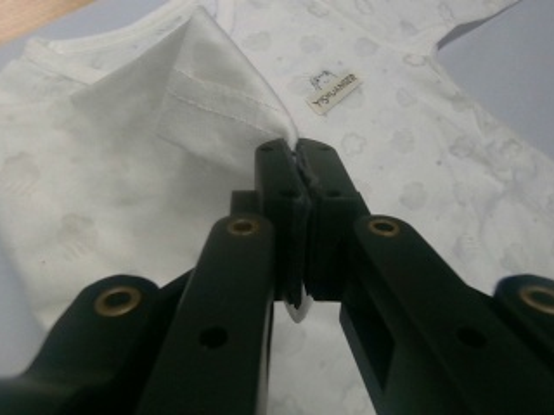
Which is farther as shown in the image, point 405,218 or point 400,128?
point 400,128

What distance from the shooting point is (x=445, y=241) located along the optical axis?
0.681 feet

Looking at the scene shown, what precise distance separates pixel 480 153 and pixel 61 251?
0.24 m

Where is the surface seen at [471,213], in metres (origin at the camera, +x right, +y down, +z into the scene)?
(0.112, 0.003, 0.218)

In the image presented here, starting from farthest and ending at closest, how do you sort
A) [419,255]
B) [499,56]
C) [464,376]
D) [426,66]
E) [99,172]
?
[499,56], [426,66], [99,172], [419,255], [464,376]

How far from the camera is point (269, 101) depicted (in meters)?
0.13

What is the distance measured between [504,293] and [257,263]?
0.143 ft

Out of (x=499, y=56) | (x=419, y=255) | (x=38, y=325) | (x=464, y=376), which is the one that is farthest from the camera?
(x=499, y=56)

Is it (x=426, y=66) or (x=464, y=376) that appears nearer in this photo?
(x=464, y=376)

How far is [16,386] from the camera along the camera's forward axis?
0.04 meters

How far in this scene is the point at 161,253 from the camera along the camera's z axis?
16.9 centimetres

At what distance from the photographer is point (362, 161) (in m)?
0.22

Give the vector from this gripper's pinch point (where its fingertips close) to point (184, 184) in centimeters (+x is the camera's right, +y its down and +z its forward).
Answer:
(-4.3, -0.6, 6.1)

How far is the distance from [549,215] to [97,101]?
264 millimetres

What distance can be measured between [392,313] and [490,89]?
256 mm

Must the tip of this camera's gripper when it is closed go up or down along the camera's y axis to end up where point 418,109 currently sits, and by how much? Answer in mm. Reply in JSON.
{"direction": "up", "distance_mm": 57}

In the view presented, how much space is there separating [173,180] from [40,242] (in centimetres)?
6.5

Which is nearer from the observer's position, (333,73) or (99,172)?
(99,172)

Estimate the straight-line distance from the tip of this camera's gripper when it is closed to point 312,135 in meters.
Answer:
0.11

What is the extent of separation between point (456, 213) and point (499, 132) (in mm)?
74

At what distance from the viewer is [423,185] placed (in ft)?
0.72

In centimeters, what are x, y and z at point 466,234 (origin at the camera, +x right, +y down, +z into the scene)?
(10.6, 1.5, 21.2)

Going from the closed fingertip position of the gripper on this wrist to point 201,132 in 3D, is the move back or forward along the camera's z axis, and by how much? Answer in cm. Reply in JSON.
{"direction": "forward", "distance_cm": 2.2}

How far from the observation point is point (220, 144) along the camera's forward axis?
0.13m

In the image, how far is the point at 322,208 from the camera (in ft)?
0.28

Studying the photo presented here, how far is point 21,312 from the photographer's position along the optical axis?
15.5 centimetres

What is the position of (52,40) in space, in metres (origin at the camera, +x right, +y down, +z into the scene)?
(-0.124, -0.093, 0.203)
